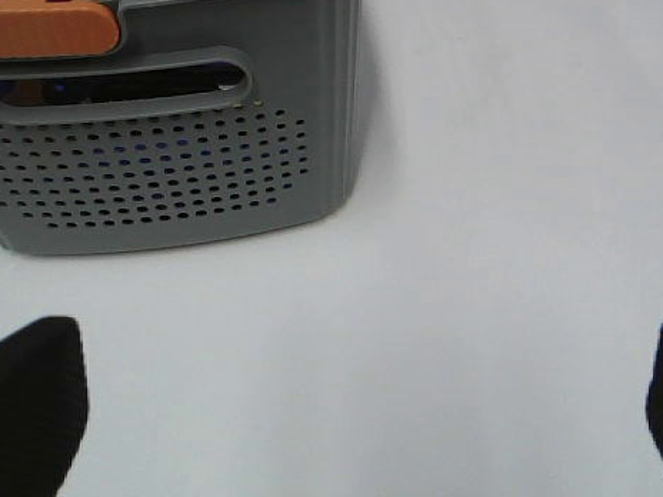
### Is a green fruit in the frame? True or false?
false

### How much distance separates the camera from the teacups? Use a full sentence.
I can't tell, because I don't see any teacups.

